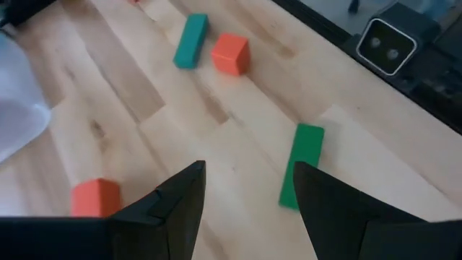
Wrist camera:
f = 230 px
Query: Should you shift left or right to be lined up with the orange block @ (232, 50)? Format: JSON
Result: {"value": "left"}
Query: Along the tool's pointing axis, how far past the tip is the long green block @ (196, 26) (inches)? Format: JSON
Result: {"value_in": 8.2}
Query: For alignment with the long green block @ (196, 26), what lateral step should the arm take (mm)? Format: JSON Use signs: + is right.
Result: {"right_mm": -54}
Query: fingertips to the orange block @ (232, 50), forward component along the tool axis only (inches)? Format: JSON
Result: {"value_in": 6.1}
